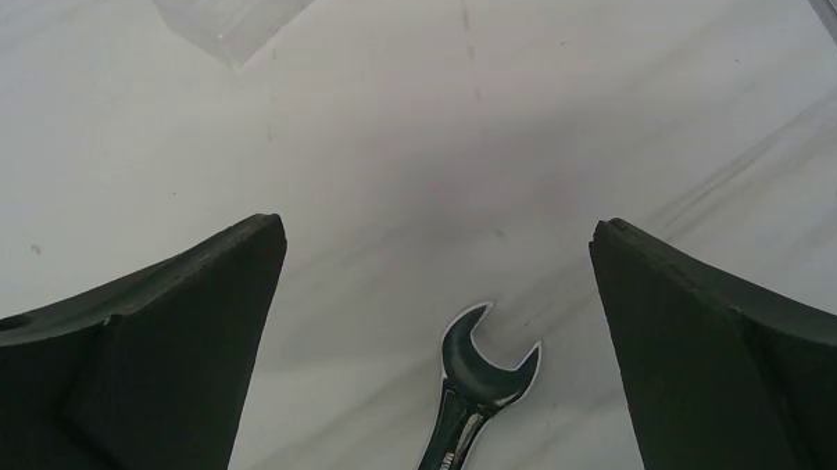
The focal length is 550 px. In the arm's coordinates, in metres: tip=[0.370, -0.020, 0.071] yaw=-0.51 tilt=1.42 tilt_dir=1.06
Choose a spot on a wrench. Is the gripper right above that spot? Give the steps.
Wrench: at (486, 372)
Spot straight below the gripper: (434, 296)
Gap right in the picture ≈ 0.019 m
Gap up in the picture ≈ -0.027 m
Picture right, in the arm's axes = (cos(yaw), sin(yaw)) = (cos(-0.51), sin(-0.51)) = (0.873, -0.488)
Picture up, in the arm's axes = (-sin(yaw), cos(yaw)) = (0.488, 0.873)
Move = gap right × picture right + gap up × picture up = 0.019 × (0.873, -0.488) + (-0.027) × (0.488, 0.873) = (0.003, -0.033) m
Goal = tip + move = (0.370, -0.020) + (0.003, -0.033) = (0.373, -0.053) m
Length of the move = √(0.003² + (-0.033)²) = 0.033 m
Lined up (within 0.02 m)? 0.033 ≥ 0.02, so no
